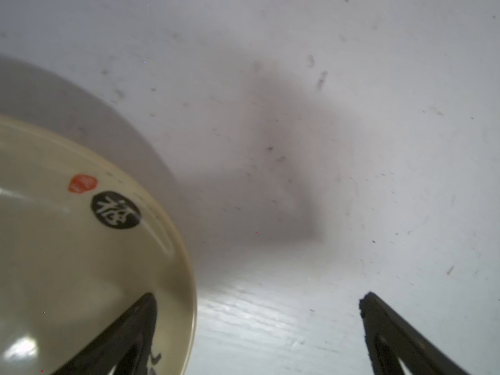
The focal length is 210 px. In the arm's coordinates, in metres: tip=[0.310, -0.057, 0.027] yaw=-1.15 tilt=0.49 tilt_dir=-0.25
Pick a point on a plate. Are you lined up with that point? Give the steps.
Plate: at (40, 260)
Where the gripper would land: (249, 283)
Gap right in the picture ≈ -0.085 m
Gap up in the picture ≈ 0.024 m
Picture right, in the arm's axes = (cos(yaw), sin(yaw)) = (cos(-1.15), sin(-1.15)) = (0.408, -0.913)
Picture up, in the arm's axes = (-sin(yaw), cos(yaw)) = (0.913, 0.408)
Move = gap right * picture right + gap up * picture up = -0.085 * (0.408, -0.913) + 0.024 * (0.913, 0.408) = (-0.013, 0.087) m
Goal = tip + move = (0.310, -0.057) + (-0.013, 0.087) = (0.297, 0.030) m
Length of the move = sqrt((-0.013)^2 + 0.087^2) = 0.088 m
Lined up (within 0.02 m)? 0.088 >= 0.02, so no
